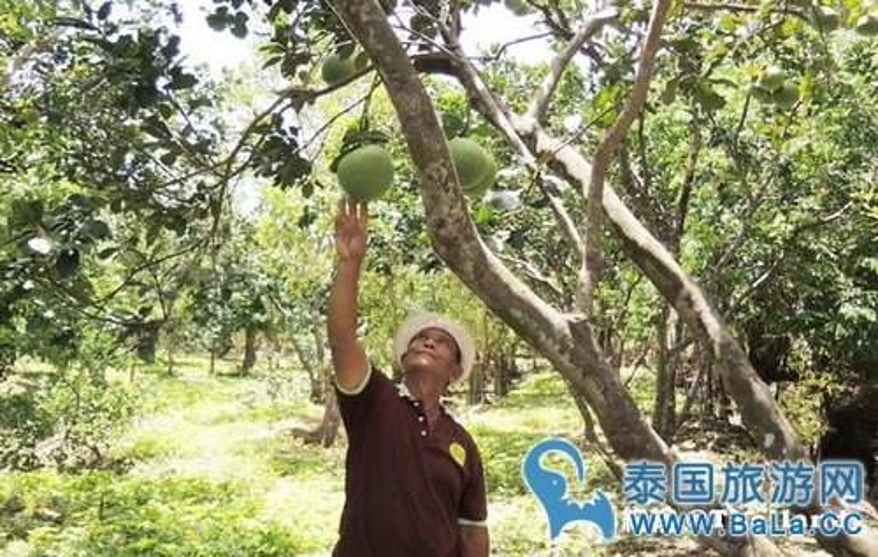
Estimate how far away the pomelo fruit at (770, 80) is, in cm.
246.3
